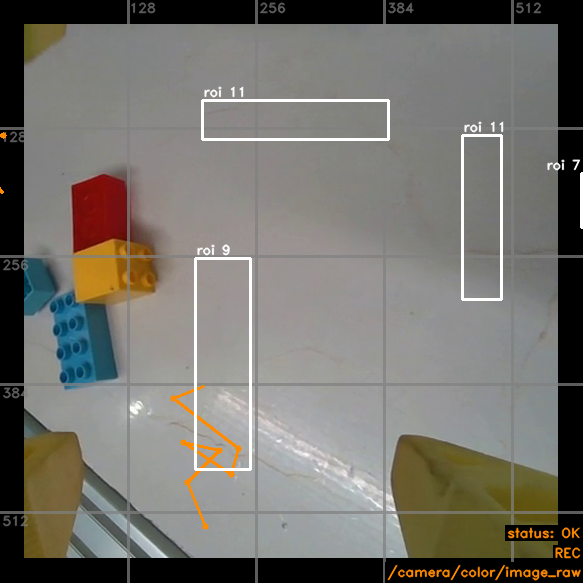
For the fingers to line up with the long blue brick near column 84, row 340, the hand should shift 0.099 meters to the left.
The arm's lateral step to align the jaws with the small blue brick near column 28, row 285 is 0.152 meters to the left.
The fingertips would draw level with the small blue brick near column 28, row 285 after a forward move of 0.234 meters.
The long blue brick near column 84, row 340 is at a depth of 0.303 meters.
